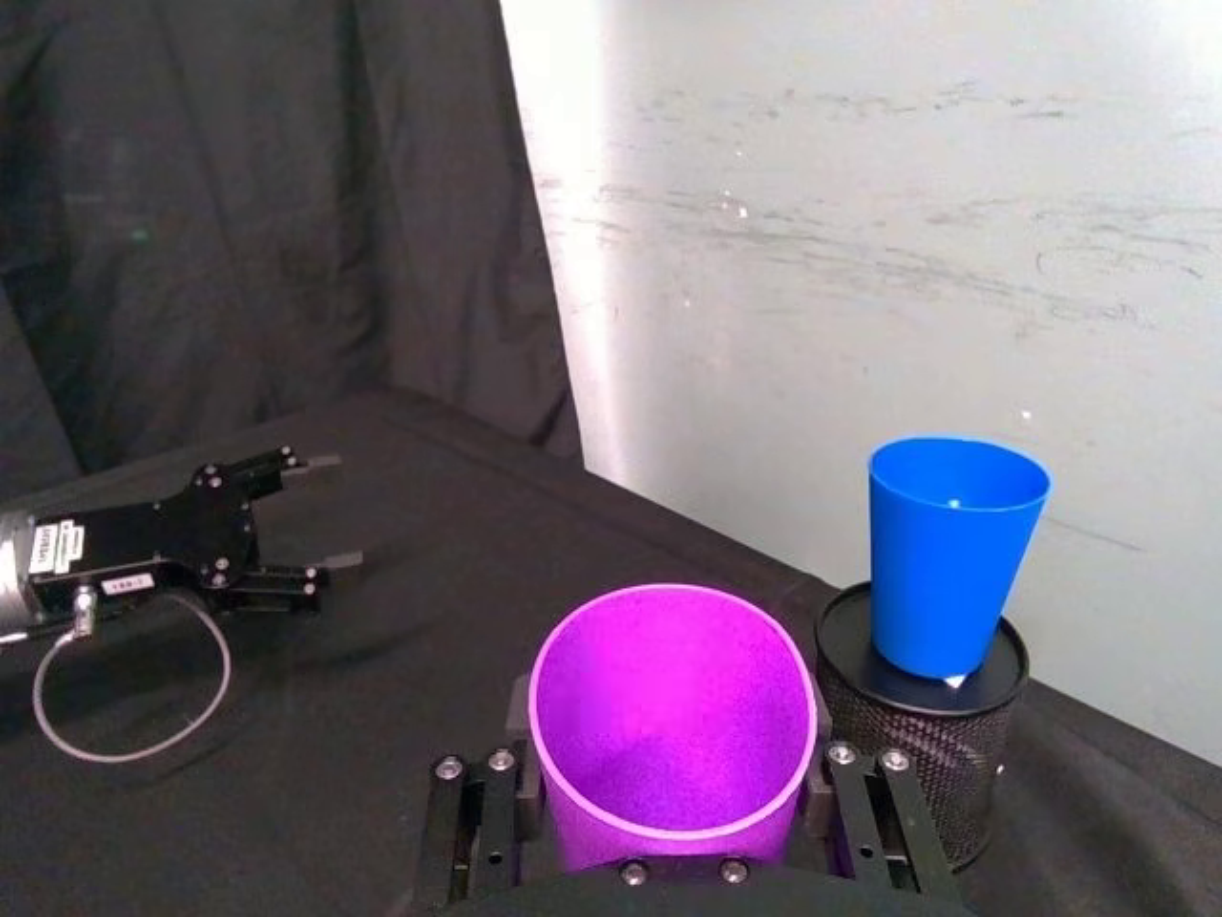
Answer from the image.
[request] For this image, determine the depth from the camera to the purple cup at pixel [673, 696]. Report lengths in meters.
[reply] 0.168
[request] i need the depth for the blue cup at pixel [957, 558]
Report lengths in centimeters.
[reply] 26.4
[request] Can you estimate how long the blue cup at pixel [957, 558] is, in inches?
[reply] 3.7
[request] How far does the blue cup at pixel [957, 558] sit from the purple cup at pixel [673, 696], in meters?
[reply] 0.146
